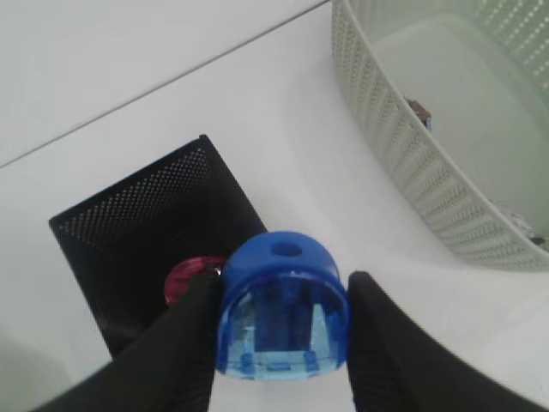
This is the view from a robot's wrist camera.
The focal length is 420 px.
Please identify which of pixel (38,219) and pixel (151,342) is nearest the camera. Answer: Pixel (151,342).
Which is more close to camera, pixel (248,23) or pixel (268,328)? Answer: Pixel (268,328).
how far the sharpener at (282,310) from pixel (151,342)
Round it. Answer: 3 cm.
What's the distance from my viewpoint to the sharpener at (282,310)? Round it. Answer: 10 cm.
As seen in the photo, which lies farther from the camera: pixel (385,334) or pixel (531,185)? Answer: Pixel (531,185).
